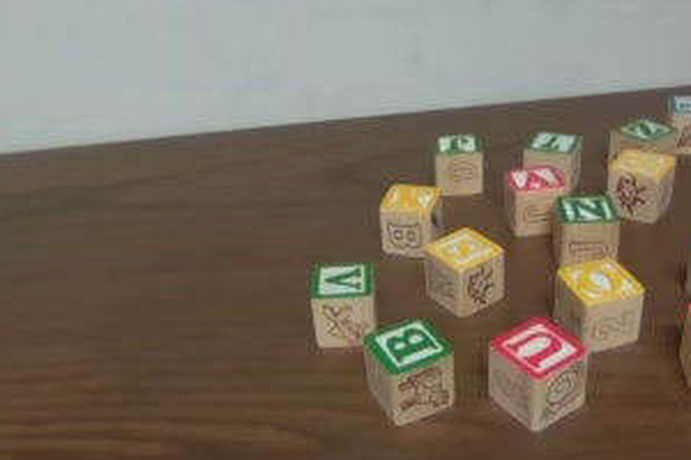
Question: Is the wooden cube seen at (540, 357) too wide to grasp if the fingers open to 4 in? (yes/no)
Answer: No

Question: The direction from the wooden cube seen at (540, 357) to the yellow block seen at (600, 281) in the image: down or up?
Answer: Up

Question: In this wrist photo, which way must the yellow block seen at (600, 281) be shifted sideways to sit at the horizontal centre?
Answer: Left

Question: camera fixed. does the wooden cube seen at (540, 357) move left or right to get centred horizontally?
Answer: Left

